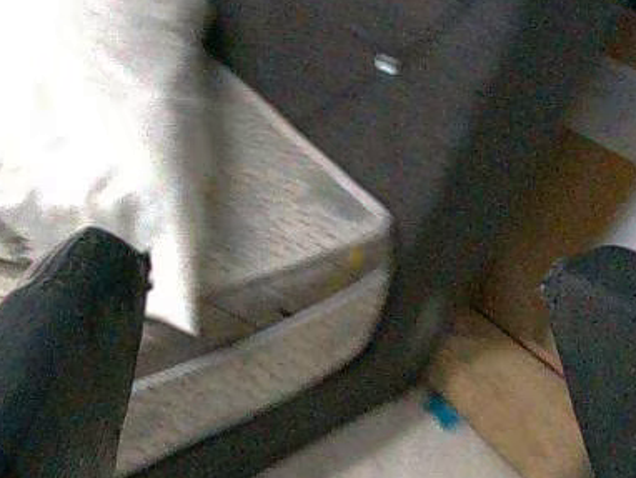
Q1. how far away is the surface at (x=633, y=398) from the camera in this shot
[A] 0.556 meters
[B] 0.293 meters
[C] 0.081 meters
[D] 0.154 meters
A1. C

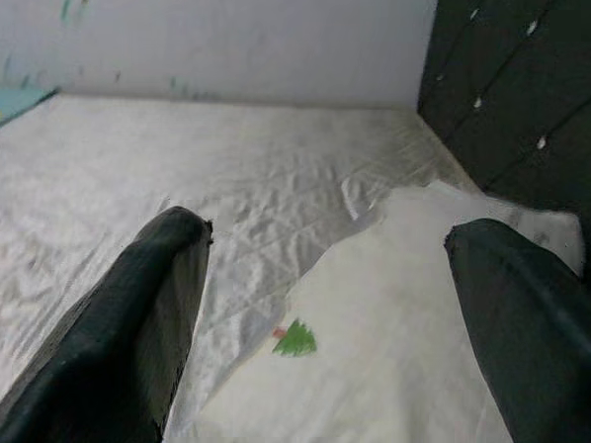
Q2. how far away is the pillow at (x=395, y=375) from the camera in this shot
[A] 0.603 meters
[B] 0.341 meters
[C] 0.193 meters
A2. B

